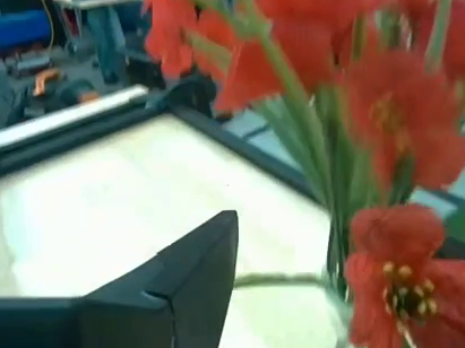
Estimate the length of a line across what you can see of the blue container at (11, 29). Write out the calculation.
Real span ≈ 26.7 cm
Edges: (12, 14), (18, 45)
Span in the image = √((18 - 12)² + (45 - 14)²) = 32 px
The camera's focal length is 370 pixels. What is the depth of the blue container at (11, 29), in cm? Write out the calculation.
Distance from the camera = focal length · real span / span in the image = 370 · 26.7 / 32 = 308.7 cm
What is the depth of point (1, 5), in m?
3.355
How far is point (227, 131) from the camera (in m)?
0.586
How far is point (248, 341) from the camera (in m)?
0.303
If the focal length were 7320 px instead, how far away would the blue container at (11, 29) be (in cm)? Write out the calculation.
Distance from the camera = focal length · real span / span in the image = 7320 · 26.7 / 32 = 6107.6 cm
